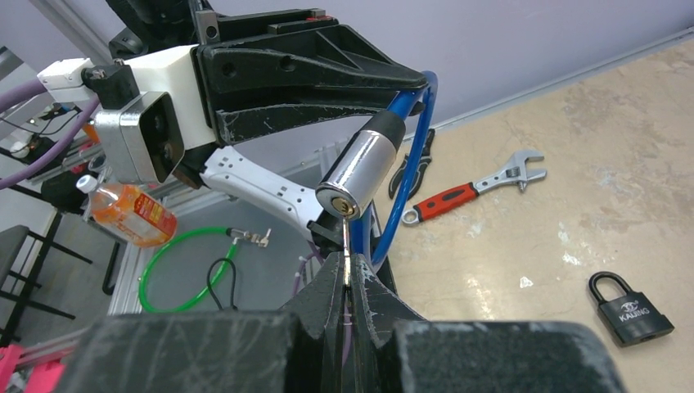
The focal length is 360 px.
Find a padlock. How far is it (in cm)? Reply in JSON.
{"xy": [634, 322], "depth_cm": 40.4}
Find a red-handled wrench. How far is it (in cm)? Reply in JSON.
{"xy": [511, 175], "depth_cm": 58.5}
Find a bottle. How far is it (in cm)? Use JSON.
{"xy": [126, 210], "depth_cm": 68.7}
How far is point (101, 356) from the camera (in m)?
0.030
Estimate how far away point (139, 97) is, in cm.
18.3
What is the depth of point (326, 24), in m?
0.233
